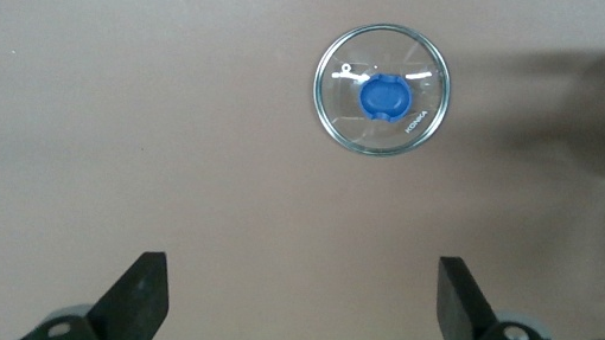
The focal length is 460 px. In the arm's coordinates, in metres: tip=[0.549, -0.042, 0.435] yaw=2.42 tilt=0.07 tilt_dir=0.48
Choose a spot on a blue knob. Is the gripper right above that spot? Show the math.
Blue knob: pixel (384, 92)
Spot straight below the gripper: (333, 104)
Offset right in the image ~ 0.062 m
Offset up in the image ~ 0.021 m
Image right, in the arm's axes = (cos(yaw), sin(yaw)) = (cos(2.42), sin(2.42)) = (-0.751, 0.661)
Image up, in the arm's axes = (-sin(yaw), cos(yaw)) = (-0.661, -0.751)
Move = offset right * image right + offset up * image up = 0.062 * (-0.751, 0.661) + 0.021 * (-0.661, -0.751) = (-0.060, 0.025) m
Goal = tip + move = (0.549, -0.042) + (-0.060, 0.025) = (0.489, -0.017) m
Distance to move = sqrt((-0.060)**2 + 0.025**2) = 0.065 m
Lined up (within 0.02 m)? 0.065 >= 0.02, so no
